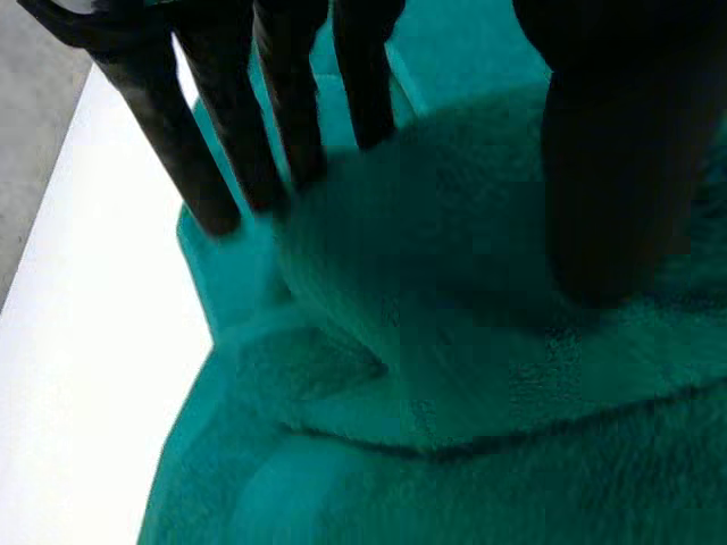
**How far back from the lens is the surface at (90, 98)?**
approximately 63.4 centimeters

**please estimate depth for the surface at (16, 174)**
approximately 56.5 centimeters

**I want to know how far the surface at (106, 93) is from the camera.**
approximately 59.9 centimeters

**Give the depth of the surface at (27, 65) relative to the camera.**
approximately 61.4 centimeters

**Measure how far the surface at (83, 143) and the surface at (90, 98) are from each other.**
approximately 12.4 centimeters

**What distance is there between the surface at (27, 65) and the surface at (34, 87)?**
approximately 3.2 centimeters

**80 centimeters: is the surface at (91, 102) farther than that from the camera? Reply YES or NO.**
NO

